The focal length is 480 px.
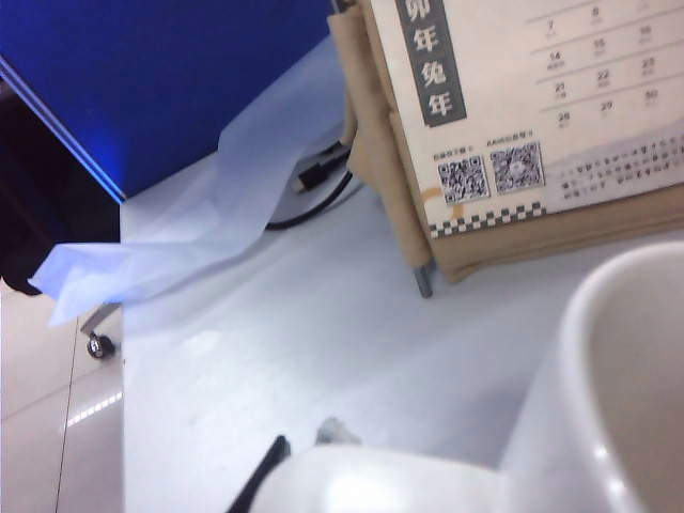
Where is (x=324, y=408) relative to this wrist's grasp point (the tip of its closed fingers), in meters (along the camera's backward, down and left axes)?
(-0.100, 0.025, 0.001)

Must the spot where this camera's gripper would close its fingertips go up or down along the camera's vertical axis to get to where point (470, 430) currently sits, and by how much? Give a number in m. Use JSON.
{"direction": "down", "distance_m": 0.024}

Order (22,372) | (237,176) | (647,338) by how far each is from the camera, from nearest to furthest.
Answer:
(647,338)
(237,176)
(22,372)

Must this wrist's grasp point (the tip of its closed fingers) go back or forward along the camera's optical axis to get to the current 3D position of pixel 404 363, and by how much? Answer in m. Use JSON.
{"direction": "forward", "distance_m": 0.098}

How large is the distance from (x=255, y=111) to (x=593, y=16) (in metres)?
0.198

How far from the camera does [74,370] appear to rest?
4.204 ft

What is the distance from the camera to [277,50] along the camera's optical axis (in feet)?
1.111

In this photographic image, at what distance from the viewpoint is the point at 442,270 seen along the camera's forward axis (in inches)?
8.16

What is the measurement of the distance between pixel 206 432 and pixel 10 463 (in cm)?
128.1

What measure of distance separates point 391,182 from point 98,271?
0.589 feet

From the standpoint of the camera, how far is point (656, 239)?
0.612 feet

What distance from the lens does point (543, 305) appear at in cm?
18.8

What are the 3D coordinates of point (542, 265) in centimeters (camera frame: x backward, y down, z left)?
(-19.8, 0.4, -7.9)

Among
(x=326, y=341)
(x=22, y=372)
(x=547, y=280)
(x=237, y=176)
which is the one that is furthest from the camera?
(x=22, y=372)

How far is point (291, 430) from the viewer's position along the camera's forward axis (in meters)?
0.195

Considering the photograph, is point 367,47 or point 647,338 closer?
point 647,338

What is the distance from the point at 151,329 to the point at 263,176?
0.107 metres

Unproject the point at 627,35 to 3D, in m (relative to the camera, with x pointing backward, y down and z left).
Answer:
(-0.164, -0.074, -0.094)

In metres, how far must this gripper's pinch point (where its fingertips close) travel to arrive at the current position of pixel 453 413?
0.095

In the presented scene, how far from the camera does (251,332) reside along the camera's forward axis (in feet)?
0.765

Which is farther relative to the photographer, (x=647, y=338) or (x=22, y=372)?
(x=22, y=372)

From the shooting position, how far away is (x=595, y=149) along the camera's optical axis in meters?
0.183

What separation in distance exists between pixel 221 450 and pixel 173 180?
206 millimetres

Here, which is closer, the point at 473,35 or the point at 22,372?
the point at 473,35

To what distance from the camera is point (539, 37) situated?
0.169 meters

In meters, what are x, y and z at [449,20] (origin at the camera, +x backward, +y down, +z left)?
(-0.171, -0.082, -0.035)

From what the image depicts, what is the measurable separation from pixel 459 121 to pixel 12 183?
614 mm
